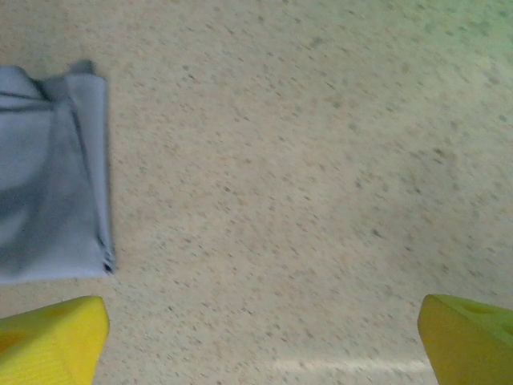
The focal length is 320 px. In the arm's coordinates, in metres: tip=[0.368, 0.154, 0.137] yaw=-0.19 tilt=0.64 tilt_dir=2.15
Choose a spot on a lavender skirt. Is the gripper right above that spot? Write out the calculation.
Lavender skirt: at (48, 208)
Spot straight below the gripper: (350, 245)
Error right in the picture ≈ -0.295 m
Error up in the picture ≈ 0.020 m
Picture right, in the arm's axes = (cos(yaw), sin(yaw)) = (cos(-0.19), sin(-0.19)) = (0.982, -0.189)
Picture up, in the arm's axes = (-sin(yaw), cos(yaw)) = (0.189, 0.982)
Move = error right · picture right + error up · picture up = -0.295 · (0.982, -0.189) + 0.020 · (0.189, 0.982) = (-0.286, 0.075) m
Goal = tip + move = (0.368, 0.154) + (-0.286, 0.075) = (0.082, 0.229) m
Length of the move = √((-0.286)² + 0.075²) = 0.296 m
Lined up (within 0.02 m)? 0.296 ≥ 0.02, so no
